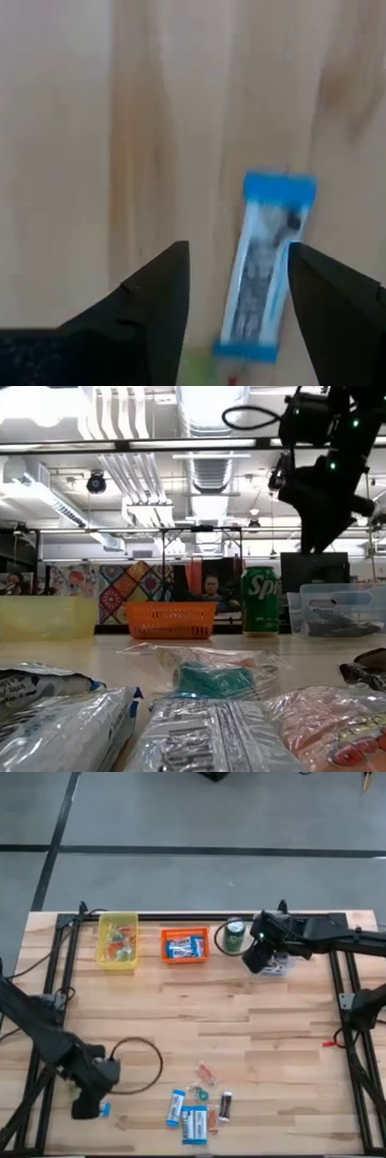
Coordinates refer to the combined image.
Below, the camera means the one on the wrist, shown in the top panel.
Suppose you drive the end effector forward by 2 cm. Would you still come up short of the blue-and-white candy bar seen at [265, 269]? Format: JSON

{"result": true}

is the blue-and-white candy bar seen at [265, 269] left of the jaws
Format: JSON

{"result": false}

